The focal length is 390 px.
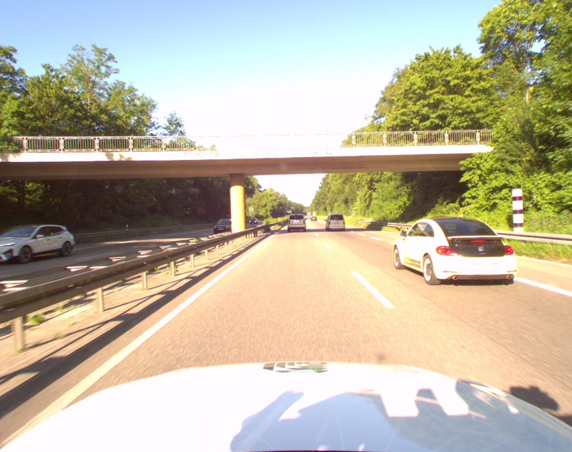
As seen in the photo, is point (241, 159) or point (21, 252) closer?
point (21, 252)

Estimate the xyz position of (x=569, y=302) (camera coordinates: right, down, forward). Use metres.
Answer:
(4.83, 1.27, 6.62)

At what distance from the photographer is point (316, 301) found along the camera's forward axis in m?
6.95

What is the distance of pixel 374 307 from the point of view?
253 inches

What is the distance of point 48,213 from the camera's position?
32018mm

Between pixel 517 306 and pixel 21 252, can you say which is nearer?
pixel 517 306

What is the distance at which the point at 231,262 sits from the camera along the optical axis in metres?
13.1

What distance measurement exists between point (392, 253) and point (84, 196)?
34703 mm

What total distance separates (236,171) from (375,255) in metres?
15.5

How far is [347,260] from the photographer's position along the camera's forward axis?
43.5 ft

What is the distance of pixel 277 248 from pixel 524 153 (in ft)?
47.3

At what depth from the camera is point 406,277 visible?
30.6ft

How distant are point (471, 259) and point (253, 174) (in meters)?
24.4

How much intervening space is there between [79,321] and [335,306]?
411 centimetres

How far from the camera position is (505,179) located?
2132 cm

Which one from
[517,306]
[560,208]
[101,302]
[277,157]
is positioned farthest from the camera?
[277,157]

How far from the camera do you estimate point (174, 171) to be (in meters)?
27.2

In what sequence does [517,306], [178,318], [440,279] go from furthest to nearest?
[440,279] > [517,306] > [178,318]

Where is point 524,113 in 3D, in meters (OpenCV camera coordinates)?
(12.41, -5.81, 19.95)

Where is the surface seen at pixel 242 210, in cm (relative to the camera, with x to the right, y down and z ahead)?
(-324, -117, 2903)

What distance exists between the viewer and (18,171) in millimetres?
25643

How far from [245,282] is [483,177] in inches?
824

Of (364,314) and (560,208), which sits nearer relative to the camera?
(364,314)
